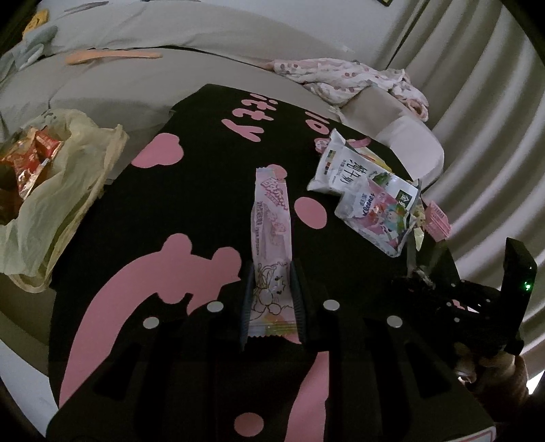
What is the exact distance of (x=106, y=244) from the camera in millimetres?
133

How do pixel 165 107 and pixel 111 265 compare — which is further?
pixel 165 107

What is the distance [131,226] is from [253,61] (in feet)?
3.218

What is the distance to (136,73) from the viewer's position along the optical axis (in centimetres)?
41.7

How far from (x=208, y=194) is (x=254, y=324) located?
138 millimetres

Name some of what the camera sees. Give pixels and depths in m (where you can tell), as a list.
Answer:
- pale plastic bag (68, 176)
- long pink snack wrapper (272, 235): 0.137 m
- black-and-pink cloth (190, 190): 0.197 m

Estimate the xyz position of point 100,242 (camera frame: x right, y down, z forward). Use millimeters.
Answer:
(-142, 22, 132)

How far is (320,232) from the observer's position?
0.218 metres

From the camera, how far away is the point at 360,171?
23.7 cm

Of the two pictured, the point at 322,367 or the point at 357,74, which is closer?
the point at 322,367

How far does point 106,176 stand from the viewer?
16.4 centimetres

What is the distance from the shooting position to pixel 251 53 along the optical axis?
0.763 m

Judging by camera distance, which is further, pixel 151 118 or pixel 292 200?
pixel 151 118

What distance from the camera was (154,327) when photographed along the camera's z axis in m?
0.063

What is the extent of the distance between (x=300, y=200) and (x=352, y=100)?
776mm

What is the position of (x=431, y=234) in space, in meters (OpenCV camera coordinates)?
(0.298, 0.034, 0.302)

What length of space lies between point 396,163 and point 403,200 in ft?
0.943

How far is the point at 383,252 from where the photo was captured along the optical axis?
231 mm
